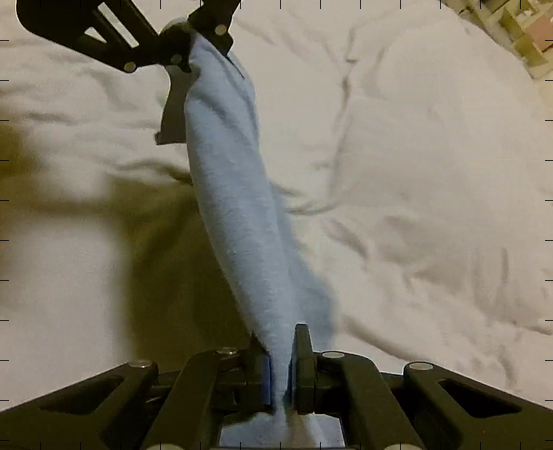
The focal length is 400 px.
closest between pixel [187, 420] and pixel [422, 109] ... pixel [187, 420]
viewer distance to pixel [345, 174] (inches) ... 18.5
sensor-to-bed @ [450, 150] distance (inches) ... 21.8
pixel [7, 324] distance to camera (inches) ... 8.0
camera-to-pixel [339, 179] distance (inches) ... 18.2
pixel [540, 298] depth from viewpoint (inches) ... 21.7
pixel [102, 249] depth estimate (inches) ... 10.6
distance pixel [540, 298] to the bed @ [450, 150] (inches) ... 11.2
